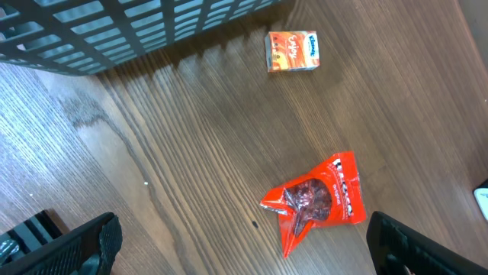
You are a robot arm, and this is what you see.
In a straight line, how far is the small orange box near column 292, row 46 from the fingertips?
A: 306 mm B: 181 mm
A: 306 mm
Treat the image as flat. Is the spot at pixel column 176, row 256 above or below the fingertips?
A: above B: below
B: below
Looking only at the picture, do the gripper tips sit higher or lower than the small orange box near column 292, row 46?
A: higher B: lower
B: lower
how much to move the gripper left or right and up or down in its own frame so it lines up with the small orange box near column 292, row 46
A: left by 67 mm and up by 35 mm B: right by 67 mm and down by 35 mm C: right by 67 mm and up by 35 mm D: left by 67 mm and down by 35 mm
C: right by 67 mm and up by 35 mm
